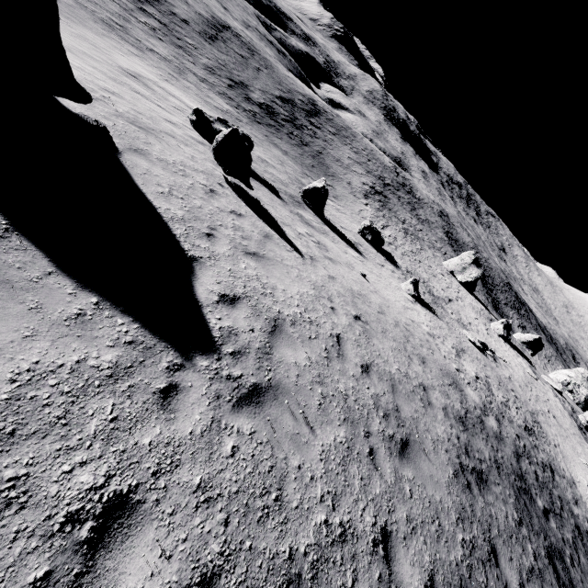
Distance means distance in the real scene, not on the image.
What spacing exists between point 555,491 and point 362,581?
1468cm

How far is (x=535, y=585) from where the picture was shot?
278 inches

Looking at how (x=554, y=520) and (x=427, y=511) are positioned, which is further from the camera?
(x=554, y=520)

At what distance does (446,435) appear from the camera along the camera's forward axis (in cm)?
854

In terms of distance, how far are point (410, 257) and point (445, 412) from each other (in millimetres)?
31586

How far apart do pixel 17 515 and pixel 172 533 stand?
1.28 metres

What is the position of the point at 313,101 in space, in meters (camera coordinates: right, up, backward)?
(3.82, 37.26, -56.91)

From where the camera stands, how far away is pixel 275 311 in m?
6.52

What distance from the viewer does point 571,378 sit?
1797 inches

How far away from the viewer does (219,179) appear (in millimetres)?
10656

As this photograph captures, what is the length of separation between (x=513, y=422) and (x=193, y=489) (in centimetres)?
1787

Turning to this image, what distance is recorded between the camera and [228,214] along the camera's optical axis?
8516 millimetres

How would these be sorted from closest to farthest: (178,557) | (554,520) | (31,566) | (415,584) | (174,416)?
(31,566) < (178,557) < (174,416) < (415,584) < (554,520)

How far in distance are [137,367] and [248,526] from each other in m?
2.30

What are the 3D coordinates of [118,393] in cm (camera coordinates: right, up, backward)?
(-201, -114, -338)

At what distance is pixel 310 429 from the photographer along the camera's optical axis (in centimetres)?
501

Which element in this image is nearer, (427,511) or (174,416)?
(174,416)

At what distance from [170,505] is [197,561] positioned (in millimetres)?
567

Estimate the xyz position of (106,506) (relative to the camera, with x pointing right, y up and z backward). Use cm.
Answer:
(-172, -195, -270)

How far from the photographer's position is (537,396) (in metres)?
24.4

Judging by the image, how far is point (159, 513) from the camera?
9.58 feet

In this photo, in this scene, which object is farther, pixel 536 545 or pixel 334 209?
pixel 334 209

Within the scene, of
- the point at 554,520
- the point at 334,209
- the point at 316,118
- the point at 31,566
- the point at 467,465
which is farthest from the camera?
the point at 316,118
